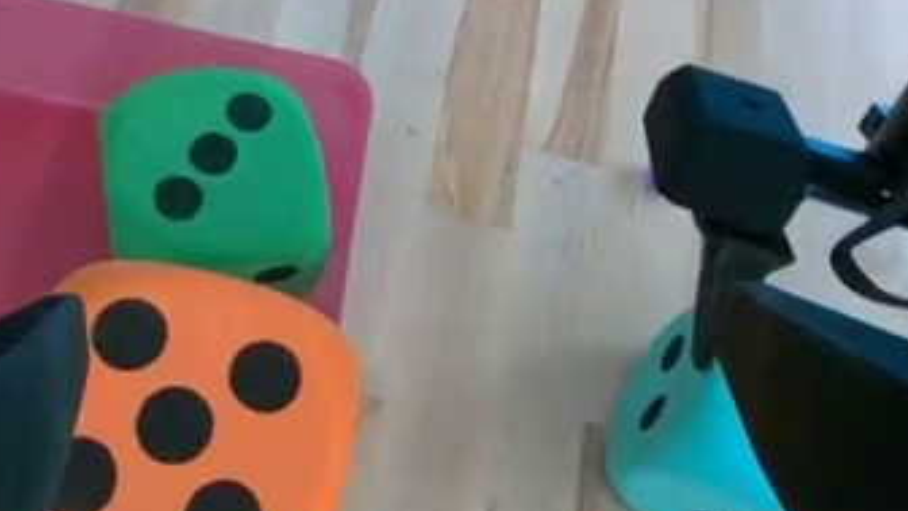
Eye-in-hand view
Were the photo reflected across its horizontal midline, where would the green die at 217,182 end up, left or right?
left
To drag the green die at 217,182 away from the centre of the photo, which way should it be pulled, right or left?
left
